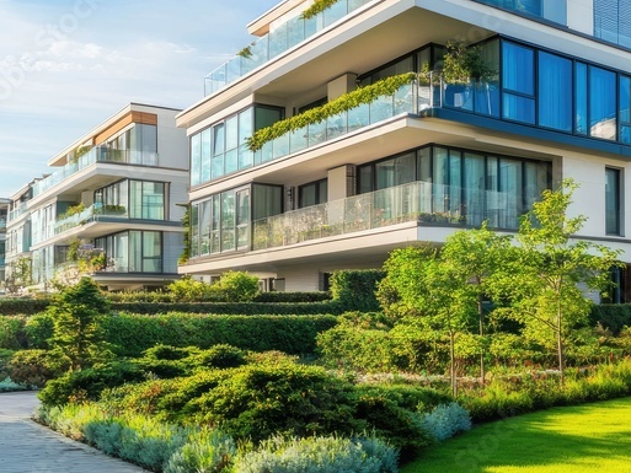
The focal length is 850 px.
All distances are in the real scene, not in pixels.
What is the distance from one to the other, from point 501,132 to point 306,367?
1539cm

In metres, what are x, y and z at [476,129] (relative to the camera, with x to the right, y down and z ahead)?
(4.67, -3.10, 24.47)

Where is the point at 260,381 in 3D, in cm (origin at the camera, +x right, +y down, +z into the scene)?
(-67, 177, 1055)

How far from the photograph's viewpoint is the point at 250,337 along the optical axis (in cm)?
2311

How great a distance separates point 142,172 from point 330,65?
22455 mm

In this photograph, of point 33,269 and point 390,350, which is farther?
point 33,269

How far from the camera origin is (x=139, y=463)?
34.9 feet

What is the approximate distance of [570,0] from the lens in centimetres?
2693

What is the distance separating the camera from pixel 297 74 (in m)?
30.1

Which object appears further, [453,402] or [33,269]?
[33,269]

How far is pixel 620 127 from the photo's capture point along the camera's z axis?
2782 cm

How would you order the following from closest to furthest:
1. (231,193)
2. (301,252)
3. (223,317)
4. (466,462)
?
(466,462)
(223,317)
(301,252)
(231,193)

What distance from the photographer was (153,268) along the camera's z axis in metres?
48.0

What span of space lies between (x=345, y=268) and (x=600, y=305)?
9.65 meters

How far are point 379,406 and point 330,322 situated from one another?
13.1 meters

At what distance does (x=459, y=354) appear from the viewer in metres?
16.9

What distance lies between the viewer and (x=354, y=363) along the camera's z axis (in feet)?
61.7

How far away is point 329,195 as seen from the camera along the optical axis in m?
30.3

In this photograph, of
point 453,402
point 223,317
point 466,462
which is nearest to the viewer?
point 466,462

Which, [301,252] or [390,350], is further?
[301,252]

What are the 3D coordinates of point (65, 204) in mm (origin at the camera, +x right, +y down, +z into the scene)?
(-16814, -2188, 58469)

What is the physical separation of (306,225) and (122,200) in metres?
23.3

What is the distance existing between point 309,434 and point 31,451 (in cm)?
422
